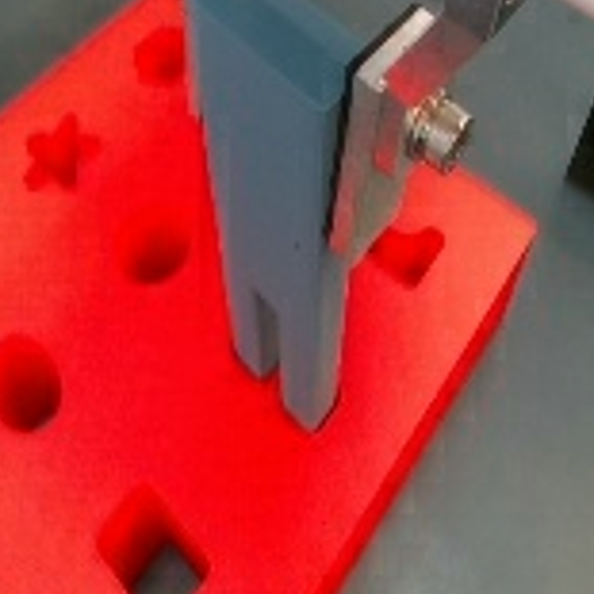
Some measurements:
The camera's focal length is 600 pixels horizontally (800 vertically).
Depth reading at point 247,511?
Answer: ~20 cm
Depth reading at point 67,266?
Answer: ~25 cm
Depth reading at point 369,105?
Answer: ~11 cm
